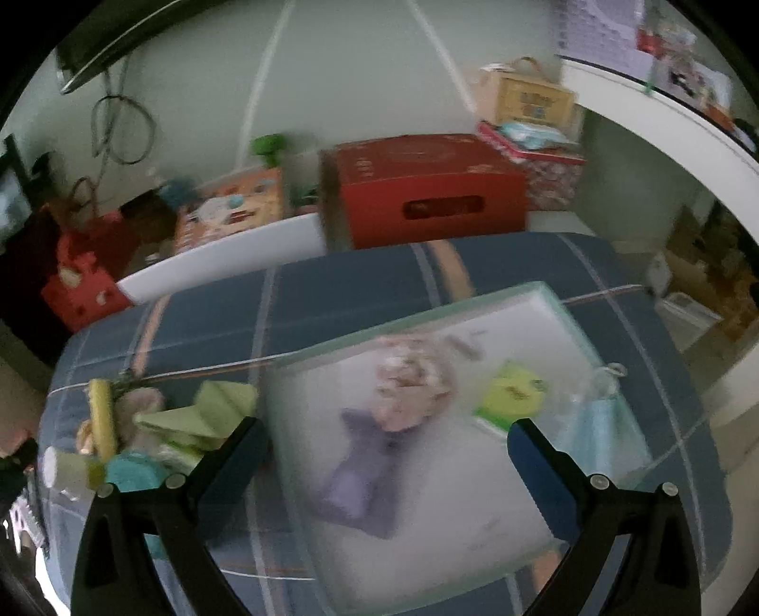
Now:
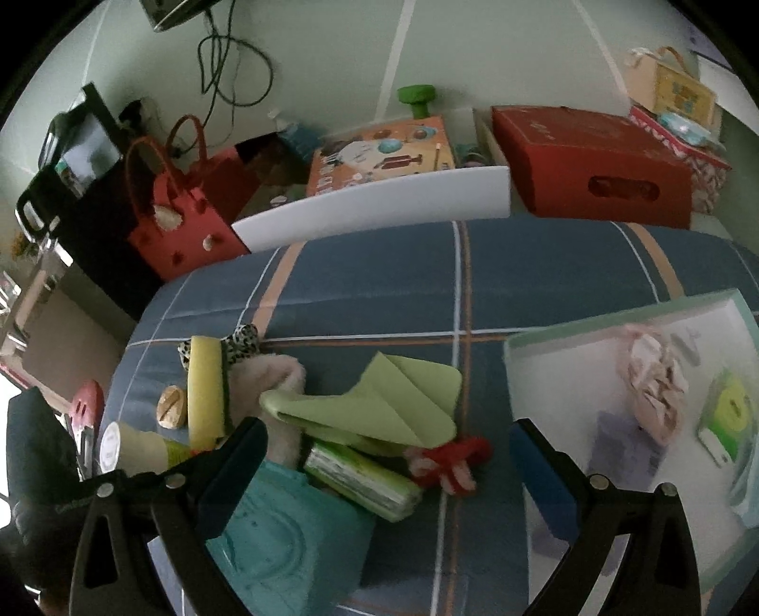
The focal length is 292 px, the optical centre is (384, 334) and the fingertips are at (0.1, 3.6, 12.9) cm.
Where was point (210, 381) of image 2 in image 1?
[104, 412]
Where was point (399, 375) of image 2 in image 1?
[217, 394]
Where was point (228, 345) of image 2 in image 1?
[117, 384]
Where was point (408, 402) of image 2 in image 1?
[216, 412]
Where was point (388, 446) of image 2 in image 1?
[211, 443]
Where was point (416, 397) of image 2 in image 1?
[223, 408]
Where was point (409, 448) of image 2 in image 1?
[220, 442]
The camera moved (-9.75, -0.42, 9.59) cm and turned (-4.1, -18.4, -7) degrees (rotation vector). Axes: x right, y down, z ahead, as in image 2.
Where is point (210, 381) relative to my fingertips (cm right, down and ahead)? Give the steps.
In image 1: (104, 412)
Lens distortion: too large to triangulate
Estimated depth ≈ 17.5 cm
Right of the camera ≈ -12.1 cm
Down from the camera ≈ 3.3 cm
From the fingertips = (right, down, depth) - fingertips = (-12.1, 3.3, 17.5) - (0.1, 3.6, 12.9) = (-12.2, -0.3, 4.6) cm
Between the fingers? no
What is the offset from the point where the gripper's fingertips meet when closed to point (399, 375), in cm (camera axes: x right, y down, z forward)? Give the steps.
In image 1: (217, 394)
Lens distortion: too large to triangulate
Estimated depth ≈ 21.3 cm
Right of the camera = (x - centre x) · depth / focal length = (399 - 384) · 21.3 / 292 = 1.1 cm
Down from the camera = (y - centre y) · depth / focal length = (375 - 334) · 21.3 / 292 = 3.0 cm
From the fingertips = (right, down, depth) - fingertips = (1.1, 3.0, 21.3) - (0.1, 3.6, 12.9) = (1.0, -0.6, 8.4) cm
Between the fingers? no
